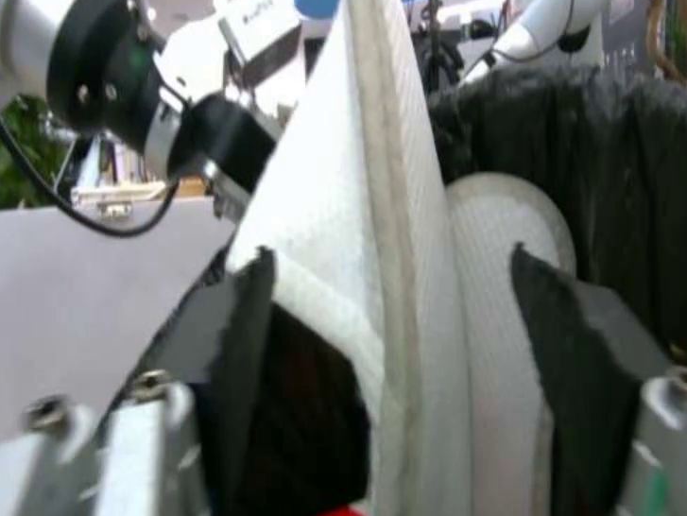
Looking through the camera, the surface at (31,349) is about 58 cm away.
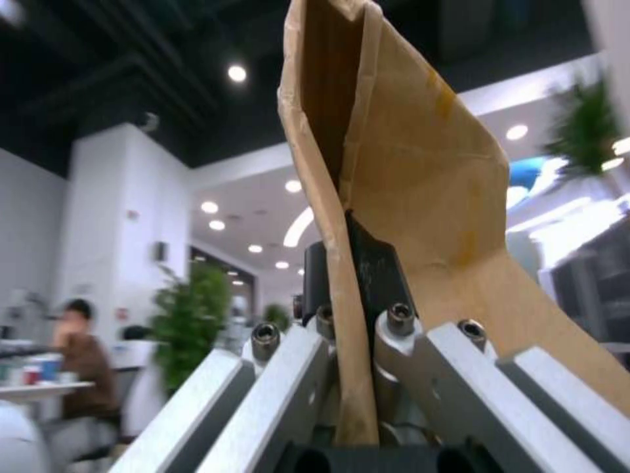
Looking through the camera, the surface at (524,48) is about 392 cm away.
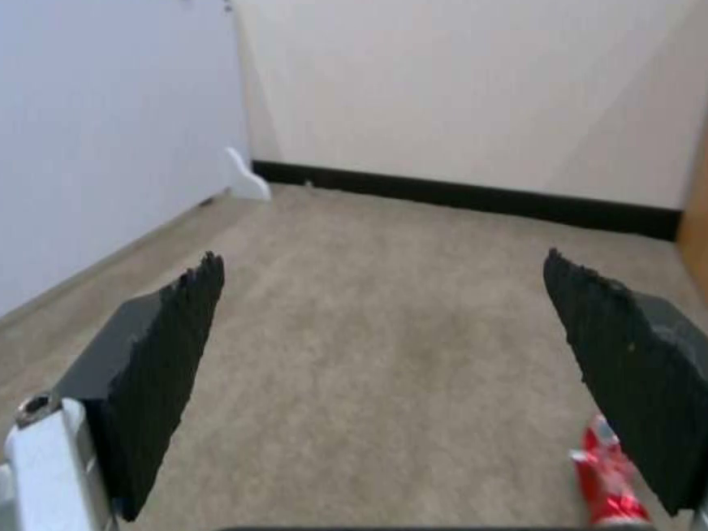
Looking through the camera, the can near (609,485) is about 36 cm away.
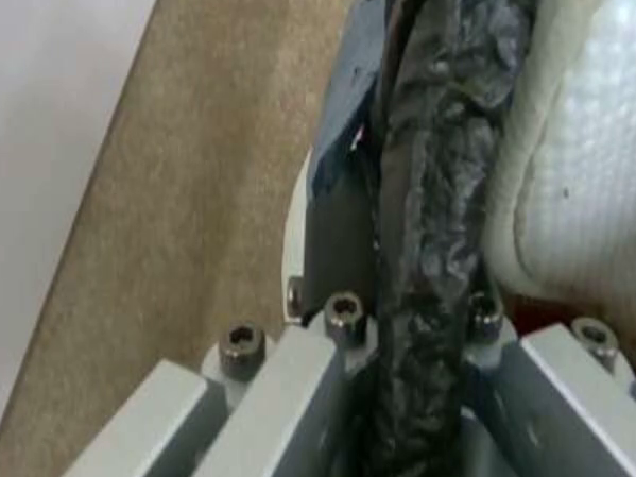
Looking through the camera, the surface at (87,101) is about 46 cm away.
